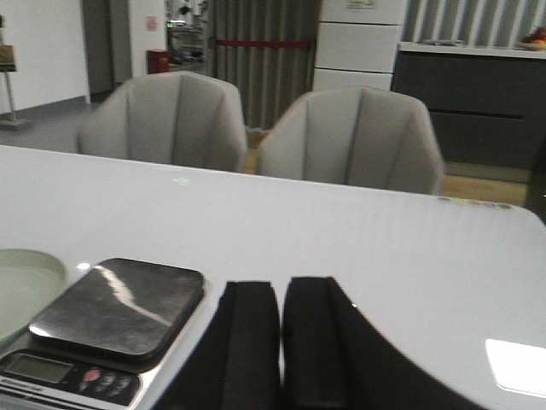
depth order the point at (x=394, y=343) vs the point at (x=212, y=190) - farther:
point at (x=212, y=190)
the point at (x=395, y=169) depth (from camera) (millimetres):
1105
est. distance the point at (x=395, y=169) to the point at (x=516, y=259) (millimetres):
492
